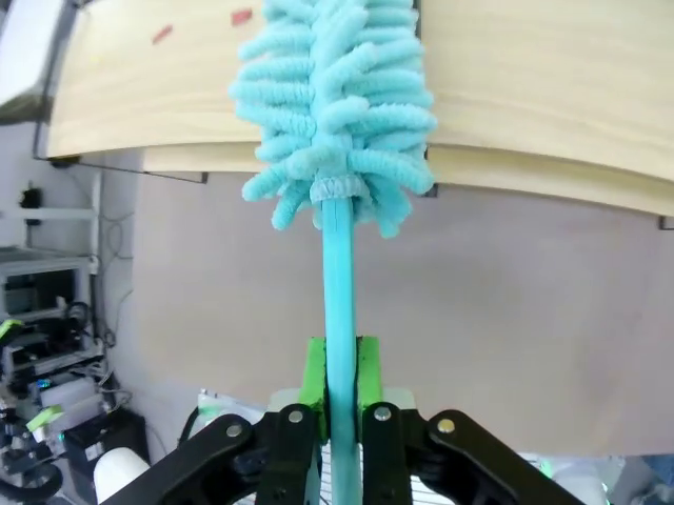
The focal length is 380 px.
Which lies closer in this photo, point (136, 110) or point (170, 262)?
point (136, 110)

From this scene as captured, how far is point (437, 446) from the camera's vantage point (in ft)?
0.30

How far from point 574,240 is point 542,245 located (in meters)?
0.05

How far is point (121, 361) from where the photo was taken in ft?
6.44

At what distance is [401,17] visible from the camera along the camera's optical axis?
12.5cm

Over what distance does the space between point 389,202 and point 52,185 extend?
2944 mm

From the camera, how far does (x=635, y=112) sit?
0.629 feet

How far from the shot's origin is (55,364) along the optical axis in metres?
1.64

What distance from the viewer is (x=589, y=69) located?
199 millimetres

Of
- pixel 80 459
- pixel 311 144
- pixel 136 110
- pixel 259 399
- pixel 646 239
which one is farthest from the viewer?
pixel 80 459

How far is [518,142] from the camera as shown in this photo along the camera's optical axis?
0.22 m

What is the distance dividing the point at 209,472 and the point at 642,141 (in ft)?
0.96

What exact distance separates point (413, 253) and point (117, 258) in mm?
1913

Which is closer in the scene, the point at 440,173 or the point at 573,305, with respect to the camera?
the point at 440,173

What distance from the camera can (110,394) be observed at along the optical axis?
78.71 inches

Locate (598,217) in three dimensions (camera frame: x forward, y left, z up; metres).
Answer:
(0.495, -0.394, 0.064)

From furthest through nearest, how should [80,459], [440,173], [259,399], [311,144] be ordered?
[80,459] > [259,399] > [440,173] > [311,144]

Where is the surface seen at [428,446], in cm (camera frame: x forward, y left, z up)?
(9.4, -2.3, -5.1)

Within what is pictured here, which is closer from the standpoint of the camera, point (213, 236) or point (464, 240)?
point (464, 240)

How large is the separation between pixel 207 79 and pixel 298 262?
15.54 inches

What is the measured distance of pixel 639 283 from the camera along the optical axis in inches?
18.81

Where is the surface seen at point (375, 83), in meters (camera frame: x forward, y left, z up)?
(0.120, -0.011, 0.059)

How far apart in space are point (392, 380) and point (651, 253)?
1.578 ft
